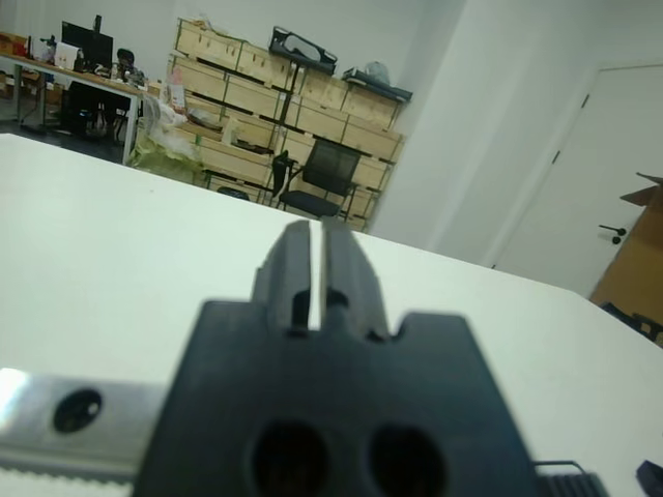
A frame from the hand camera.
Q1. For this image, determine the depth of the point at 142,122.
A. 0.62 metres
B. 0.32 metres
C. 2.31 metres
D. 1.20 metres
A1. C

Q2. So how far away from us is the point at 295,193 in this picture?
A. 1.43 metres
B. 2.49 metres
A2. B

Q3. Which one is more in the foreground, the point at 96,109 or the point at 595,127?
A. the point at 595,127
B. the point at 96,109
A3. A

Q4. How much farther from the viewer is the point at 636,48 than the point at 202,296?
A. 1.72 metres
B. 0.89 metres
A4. A

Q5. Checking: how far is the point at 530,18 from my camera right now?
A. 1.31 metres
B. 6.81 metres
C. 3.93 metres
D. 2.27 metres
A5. D

